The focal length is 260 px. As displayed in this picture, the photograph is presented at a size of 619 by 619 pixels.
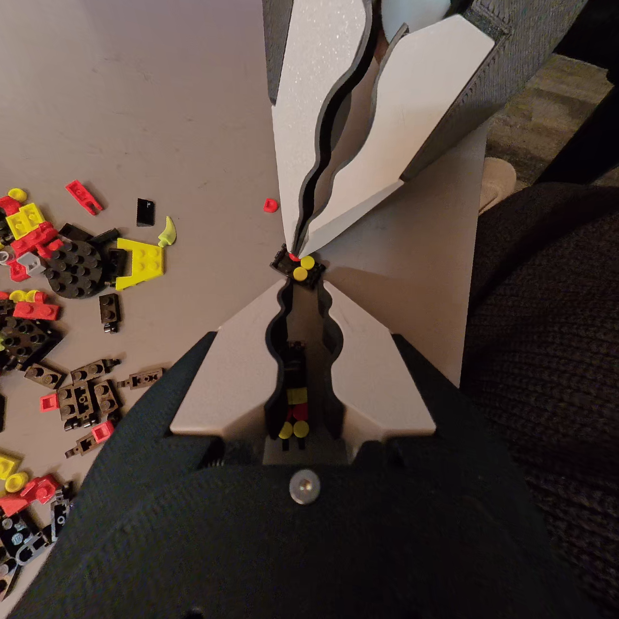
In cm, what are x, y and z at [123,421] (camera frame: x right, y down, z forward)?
(-4.7, 2.8, 6.6)

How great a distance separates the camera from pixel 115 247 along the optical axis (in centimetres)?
15.1

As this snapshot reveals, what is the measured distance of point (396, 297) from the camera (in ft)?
0.52

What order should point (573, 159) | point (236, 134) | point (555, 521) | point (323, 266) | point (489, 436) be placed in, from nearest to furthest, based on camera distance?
point (489, 436) → point (555, 521) → point (323, 266) → point (236, 134) → point (573, 159)

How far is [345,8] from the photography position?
0.258ft

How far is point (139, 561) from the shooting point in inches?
1.62

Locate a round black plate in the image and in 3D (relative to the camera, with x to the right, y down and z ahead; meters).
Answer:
[73, 268], at (-0.129, -0.023, 0.142)

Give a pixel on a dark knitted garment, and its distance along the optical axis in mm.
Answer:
[535,368], 114 mm

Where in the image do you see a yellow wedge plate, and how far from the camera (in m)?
[142,264], 0.147 m

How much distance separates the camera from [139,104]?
17.3 cm

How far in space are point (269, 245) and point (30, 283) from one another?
13.3 centimetres

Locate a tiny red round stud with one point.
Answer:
(294,257)

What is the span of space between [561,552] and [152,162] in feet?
0.86

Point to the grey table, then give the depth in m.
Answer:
(167, 100), 0.175 m

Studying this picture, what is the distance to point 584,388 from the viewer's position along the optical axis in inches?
3.94

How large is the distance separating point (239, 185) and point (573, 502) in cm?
20.9

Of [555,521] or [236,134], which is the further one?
[236,134]

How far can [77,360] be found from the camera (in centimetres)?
13.7

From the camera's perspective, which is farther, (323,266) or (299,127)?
(323,266)

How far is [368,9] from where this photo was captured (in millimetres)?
77

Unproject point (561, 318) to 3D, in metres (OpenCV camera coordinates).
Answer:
(0.117, 0.004, 0.120)

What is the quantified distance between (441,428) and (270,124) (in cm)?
20.2
